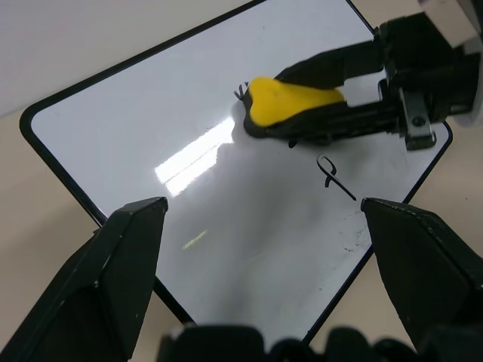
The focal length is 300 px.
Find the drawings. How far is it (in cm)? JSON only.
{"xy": [328, 170], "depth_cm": 19.6}
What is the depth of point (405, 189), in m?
0.213
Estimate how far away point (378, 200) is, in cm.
9.9
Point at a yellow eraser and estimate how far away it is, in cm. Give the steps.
Pixel: (290, 105)
Edges: (251, 102), (343, 102)
Span in pixels = 343 - 251 = 92 px
True span ≈ 5.3 cm
Depth = focal length × true span / span in pixels = 300 × 5.3 / 92 = 17.3 cm
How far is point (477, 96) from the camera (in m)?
0.149
